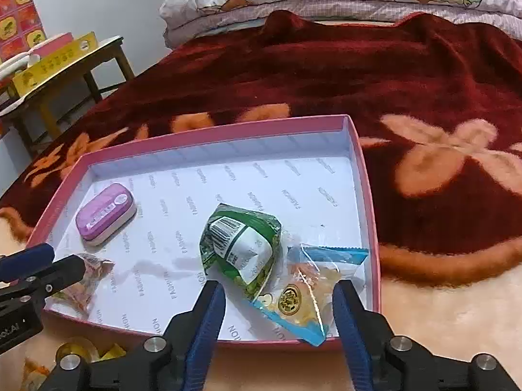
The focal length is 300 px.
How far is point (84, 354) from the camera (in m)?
0.149
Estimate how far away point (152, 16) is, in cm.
172.6
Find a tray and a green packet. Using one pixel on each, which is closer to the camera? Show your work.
Tray: pixel (299, 171), depth: about 23.4 cm
Green packet: pixel (241, 241), depth: about 15.7 cm
Depths: 15.7 < 23.4
Closer to the camera: green packet
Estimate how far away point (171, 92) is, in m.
0.455
